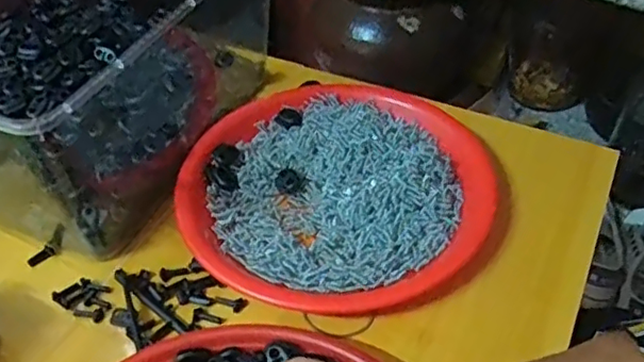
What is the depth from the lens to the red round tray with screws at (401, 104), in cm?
46.0
